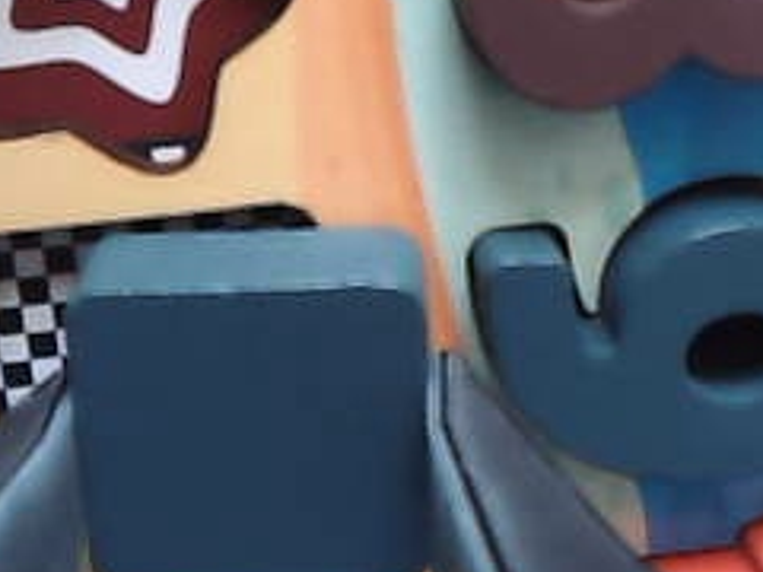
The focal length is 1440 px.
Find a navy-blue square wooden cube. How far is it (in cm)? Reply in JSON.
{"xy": [246, 379], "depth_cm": 11.6}
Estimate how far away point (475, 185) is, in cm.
13.9
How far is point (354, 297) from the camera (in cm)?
11.4
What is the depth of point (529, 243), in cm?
13.8
